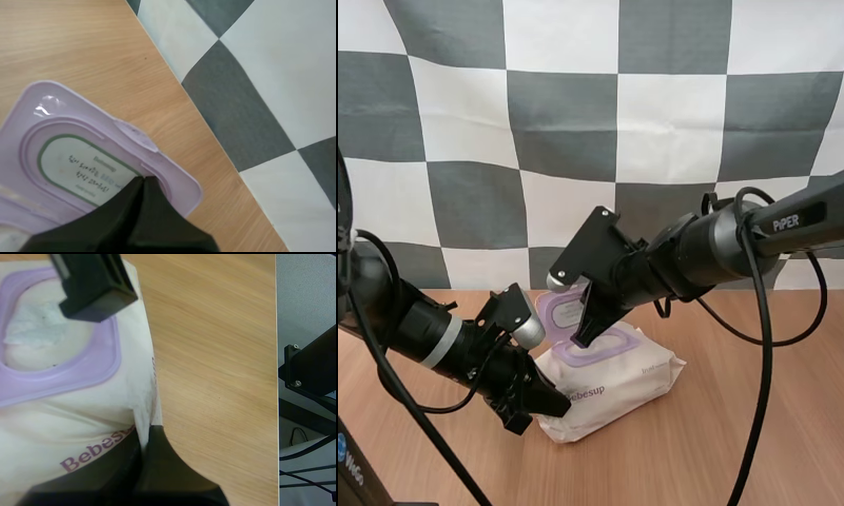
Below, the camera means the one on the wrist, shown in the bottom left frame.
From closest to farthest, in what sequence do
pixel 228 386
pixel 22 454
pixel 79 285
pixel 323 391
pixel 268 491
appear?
1. pixel 79 285
2. pixel 22 454
3. pixel 268 491
4. pixel 228 386
5. pixel 323 391

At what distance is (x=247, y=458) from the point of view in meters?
0.200

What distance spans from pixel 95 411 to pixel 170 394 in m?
0.113

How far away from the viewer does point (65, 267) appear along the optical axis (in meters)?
0.060

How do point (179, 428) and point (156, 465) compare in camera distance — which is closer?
point (156, 465)

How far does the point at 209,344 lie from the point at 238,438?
0.398 ft

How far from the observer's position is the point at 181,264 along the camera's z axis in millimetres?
338

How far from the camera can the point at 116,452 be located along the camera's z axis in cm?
8.4

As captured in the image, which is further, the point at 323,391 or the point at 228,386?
the point at 323,391

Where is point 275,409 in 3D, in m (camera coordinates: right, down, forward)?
(0.124, 0.036, 0.242)

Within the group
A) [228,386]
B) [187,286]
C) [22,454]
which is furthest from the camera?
[187,286]

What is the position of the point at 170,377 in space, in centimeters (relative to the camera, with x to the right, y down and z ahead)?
(-0.1, -0.2, 21.9)

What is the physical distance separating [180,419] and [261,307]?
25.9 cm

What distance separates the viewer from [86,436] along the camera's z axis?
4.05 inches

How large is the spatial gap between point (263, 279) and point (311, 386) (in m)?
0.244

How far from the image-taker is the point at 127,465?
0.076 metres

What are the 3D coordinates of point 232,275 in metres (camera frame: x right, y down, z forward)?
(0.110, -0.189, 0.368)

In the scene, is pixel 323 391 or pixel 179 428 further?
pixel 323 391

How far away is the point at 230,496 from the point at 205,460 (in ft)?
0.119

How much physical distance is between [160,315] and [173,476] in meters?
0.230

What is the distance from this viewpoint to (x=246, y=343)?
0.285m

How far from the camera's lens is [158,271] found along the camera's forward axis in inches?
12.13

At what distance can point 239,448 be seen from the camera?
20.2 centimetres
